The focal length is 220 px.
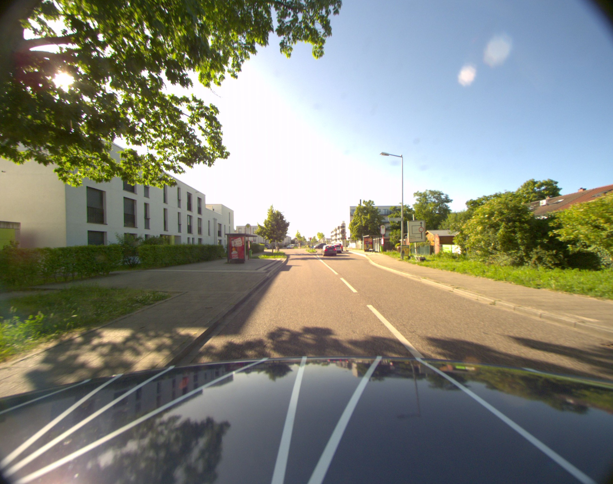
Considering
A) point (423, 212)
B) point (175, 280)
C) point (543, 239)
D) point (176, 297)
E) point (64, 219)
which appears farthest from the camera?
point (423, 212)

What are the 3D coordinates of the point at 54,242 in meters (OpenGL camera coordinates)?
(-14.62, -0.01, -12.65)

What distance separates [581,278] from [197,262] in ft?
69.1

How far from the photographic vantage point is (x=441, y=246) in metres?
19.9

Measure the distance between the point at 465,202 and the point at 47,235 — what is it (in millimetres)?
61623

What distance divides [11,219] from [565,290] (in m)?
25.2

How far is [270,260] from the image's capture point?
2127cm

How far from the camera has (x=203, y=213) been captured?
3206 cm

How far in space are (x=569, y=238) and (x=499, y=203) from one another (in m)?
3.11

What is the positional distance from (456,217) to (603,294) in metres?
35.0

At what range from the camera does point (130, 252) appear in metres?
13.1

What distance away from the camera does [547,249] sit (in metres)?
9.77

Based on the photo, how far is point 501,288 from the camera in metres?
7.35

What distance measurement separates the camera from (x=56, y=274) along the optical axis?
305 inches

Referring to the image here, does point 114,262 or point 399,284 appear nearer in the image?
point 399,284

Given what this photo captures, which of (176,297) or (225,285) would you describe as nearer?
(176,297)

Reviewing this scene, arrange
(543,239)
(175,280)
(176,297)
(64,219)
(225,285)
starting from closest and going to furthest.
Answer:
(176,297) < (225,285) < (175,280) < (543,239) < (64,219)

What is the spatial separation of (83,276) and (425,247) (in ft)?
76.0

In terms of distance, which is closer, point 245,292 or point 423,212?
point 245,292

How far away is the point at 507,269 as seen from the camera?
10296 millimetres

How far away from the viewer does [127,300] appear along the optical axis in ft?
19.4

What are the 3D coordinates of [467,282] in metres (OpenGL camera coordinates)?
(6.00, -1.53, -8.25)

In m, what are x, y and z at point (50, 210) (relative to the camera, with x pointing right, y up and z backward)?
(-14.77, 1.83, -12.62)
